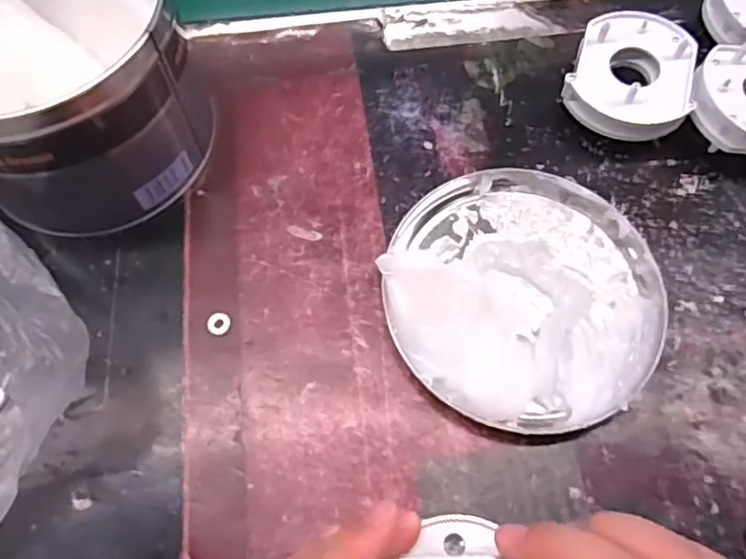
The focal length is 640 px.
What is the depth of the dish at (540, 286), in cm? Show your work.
Edge pixels: (382, 304), (668, 304)
True span ≈ 13.4 cm
Span in the image = 668 - 382 = 286 px
Distance = focal length × true span / span in the image = 640 × 13.4 / 286 = 30.0 cm
